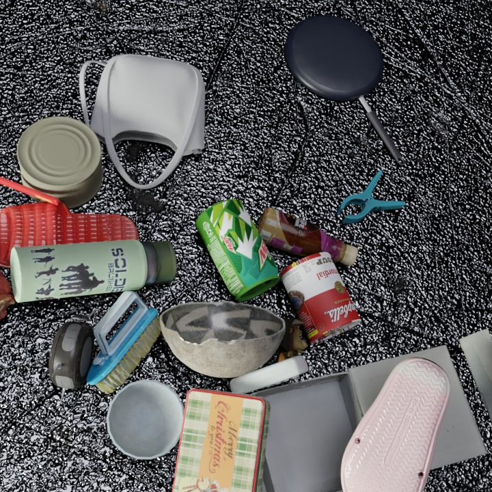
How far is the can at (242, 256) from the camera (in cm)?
97.5
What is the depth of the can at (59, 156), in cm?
98.1
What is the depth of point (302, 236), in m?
0.989
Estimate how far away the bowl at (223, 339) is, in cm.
89.0
